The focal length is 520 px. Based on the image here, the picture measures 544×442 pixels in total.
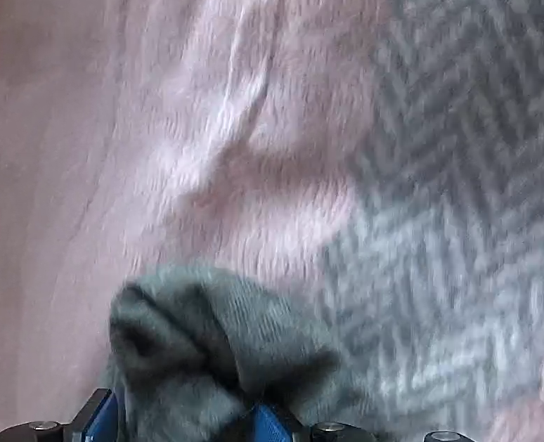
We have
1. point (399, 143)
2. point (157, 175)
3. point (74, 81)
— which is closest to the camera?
point (399, 143)

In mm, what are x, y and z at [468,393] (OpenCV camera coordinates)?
(47, 38, 112)

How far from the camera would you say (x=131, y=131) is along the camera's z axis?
0.192 m

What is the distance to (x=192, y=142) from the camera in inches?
6.55

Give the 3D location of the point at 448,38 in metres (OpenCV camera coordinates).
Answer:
(0.037, -0.038, 0.100)

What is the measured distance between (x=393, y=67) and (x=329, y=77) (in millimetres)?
17

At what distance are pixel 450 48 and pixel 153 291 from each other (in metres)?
0.089

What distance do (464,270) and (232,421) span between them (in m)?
0.065

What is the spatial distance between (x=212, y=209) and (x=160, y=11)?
0.070m

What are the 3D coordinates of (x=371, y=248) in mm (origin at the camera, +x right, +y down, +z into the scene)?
(24, 6, 126)

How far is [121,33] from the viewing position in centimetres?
18.6

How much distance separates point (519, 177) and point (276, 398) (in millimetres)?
74

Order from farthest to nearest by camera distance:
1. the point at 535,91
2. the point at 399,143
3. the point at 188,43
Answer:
the point at 188,43
the point at 399,143
the point at 535,91

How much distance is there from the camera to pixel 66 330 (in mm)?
248

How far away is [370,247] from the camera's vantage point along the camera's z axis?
126 mm

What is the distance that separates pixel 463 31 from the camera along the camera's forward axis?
9.8 centimetres

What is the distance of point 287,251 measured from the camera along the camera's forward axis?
143 millimetres

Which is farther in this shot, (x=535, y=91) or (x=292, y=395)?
(x=292, y=395)

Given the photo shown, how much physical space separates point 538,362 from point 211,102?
113mm

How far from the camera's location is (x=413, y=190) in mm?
116

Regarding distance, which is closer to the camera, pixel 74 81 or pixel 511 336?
pixel 511 336

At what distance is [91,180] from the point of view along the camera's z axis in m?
0.219

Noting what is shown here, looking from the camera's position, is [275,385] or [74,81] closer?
[275,385]
